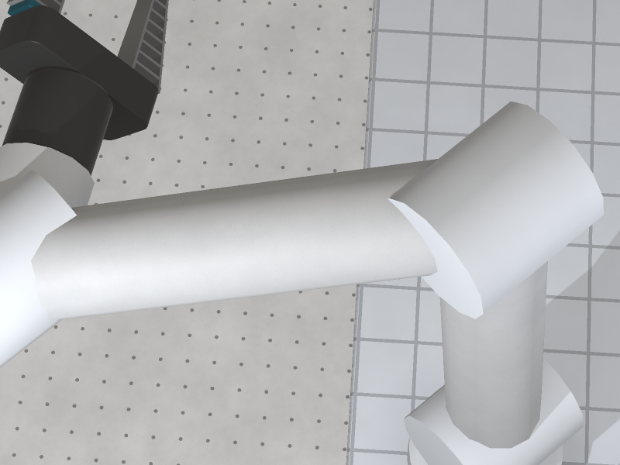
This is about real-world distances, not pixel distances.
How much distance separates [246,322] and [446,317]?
38.79 inches

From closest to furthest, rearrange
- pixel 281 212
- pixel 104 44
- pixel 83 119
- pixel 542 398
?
pixel 281 212, pixel 83 119, pixel 542 398, pixel 104 44

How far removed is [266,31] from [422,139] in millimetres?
753

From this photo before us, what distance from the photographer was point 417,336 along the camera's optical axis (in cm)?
163.7

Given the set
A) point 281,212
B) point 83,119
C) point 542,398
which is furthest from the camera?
point 542,398

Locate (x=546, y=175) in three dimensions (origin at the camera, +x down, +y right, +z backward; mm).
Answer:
(-31, 129, -1196)

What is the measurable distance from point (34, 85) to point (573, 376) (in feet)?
1.655

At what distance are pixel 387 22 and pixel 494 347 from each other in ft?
1.558

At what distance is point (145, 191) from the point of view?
7.712ft

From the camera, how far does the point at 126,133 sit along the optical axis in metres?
1.389

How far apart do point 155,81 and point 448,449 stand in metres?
0.315

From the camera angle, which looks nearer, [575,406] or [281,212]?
[281,212]

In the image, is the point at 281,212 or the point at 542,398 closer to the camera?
the point at 281,212

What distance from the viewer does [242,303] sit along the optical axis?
2.305 metres

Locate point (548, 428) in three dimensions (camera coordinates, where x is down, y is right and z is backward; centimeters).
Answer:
(13.2, 16.1, -148.5)

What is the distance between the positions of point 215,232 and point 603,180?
528mm

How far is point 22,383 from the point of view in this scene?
7.453 ft

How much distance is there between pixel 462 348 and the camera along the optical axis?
134.0 cm

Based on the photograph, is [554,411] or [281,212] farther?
[554,411]

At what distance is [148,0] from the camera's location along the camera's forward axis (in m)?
1.418

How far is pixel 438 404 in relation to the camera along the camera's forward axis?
1488mm

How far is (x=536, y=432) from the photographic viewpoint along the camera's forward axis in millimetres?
1480

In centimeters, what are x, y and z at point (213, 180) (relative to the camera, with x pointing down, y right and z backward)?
(-5.6, -10.4, -235.6)
